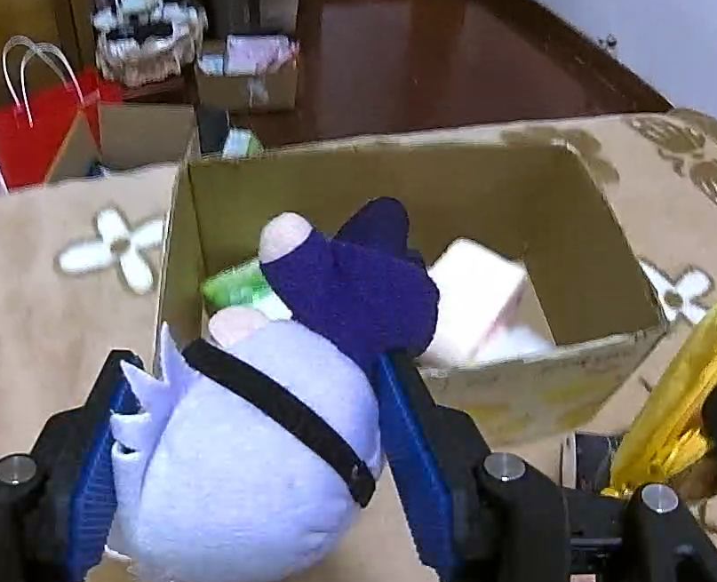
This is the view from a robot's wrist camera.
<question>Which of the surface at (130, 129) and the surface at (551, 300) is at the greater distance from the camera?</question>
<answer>surface at (130, 129)</answer>
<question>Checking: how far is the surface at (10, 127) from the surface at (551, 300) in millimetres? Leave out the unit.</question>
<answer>796</answer>
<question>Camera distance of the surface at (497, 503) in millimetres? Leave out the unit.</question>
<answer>79</answer>
